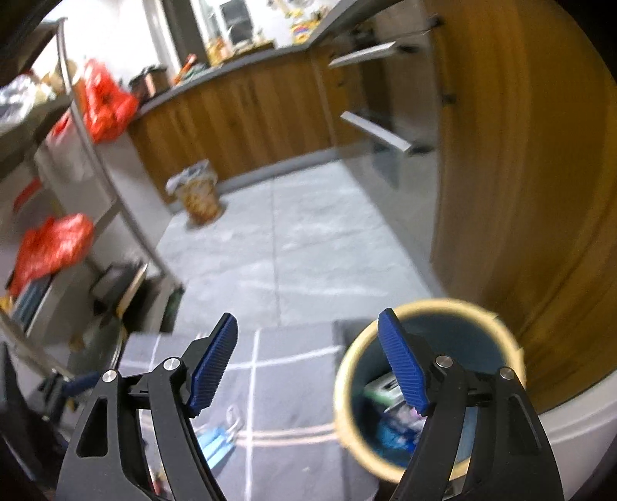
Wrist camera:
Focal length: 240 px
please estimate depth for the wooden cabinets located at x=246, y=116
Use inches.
About 45.4 inches.
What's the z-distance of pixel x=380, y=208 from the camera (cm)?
About 87.4 centimetres.
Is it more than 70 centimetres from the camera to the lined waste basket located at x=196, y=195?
Yes.
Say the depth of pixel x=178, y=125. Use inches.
About 43.1 inches.
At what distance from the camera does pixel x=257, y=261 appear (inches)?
About 35.4 inches.
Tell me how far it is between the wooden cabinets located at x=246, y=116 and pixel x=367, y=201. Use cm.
About 83.7 centimetres.
